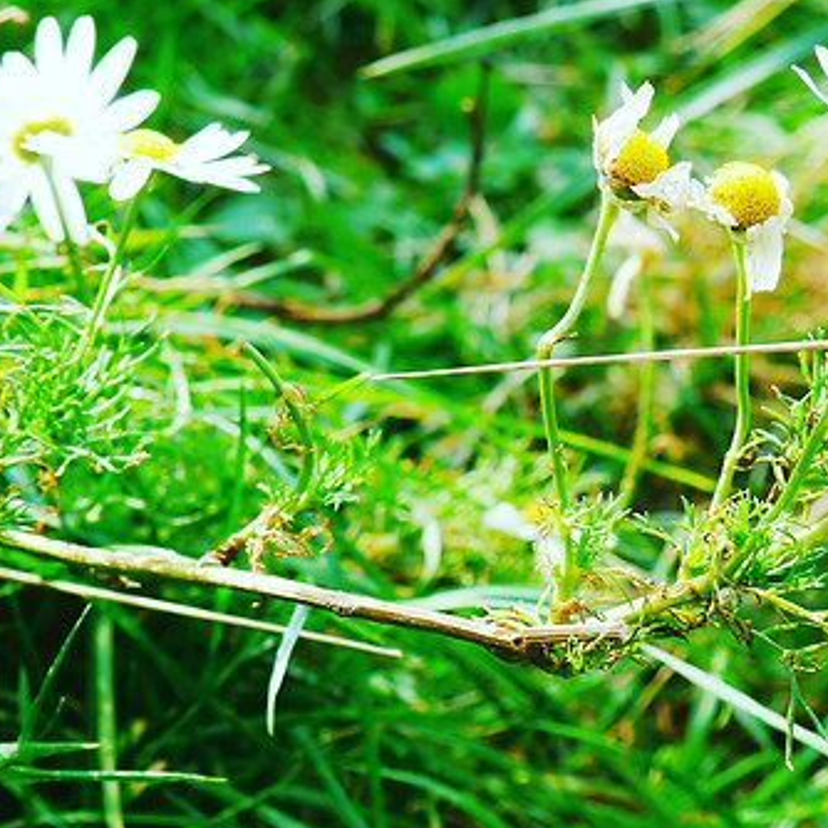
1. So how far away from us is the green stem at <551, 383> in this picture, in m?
Roughly 0.303 m.
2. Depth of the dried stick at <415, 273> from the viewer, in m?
The depth is 0.462 m.
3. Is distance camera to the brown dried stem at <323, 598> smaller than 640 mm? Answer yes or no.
Yes.
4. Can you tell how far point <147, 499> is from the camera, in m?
0.388 m or so.
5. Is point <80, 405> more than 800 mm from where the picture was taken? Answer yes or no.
No.
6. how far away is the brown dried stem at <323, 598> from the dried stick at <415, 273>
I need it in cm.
Around 16.5 cm.
